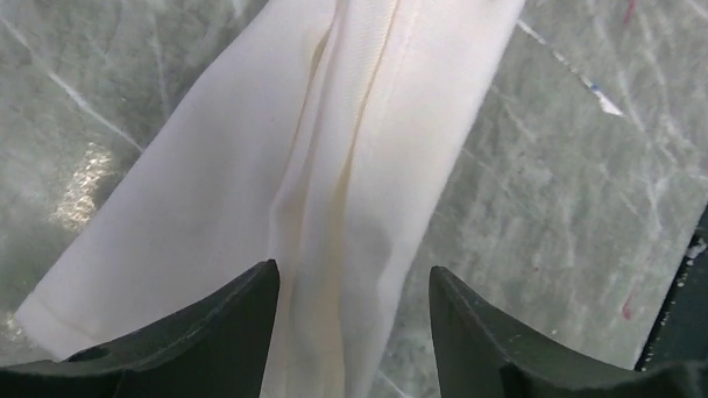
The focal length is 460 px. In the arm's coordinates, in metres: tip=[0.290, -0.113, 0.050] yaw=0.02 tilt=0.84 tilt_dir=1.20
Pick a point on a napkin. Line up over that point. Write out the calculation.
Napkin: at (351, 150)
Going straight down, the gripper lands at: (328, 261)
Gap right in the picture ≈ 0.008 m
Gap up in the picture ≈ 0.042 m
Picture right, in the arm's axes = (cos(yaw), sin(yaw)) = (cos(0.02), sin(0.02)) = (1.000, 0.020)
Picture up, in the arm's axes = (-sin(yaw), cos(yaw)) = (-0.020, 1.000)
Move = gap right × picture right + gap up × picture up = 0.008 × (1.000, 0.020) + 0.042 × (-0.020, 1.000) = (0.007, 0.042) m
Goal = tip + move = (0.290, -0.113) + (0.007, 0.042) = (0.297, -0.071) m
Length of the move = √(0.007² + 0.042²) = 0.043 m
Lined up before the move (within 0.02 m)? 0.043 ≥ 0.02, so no
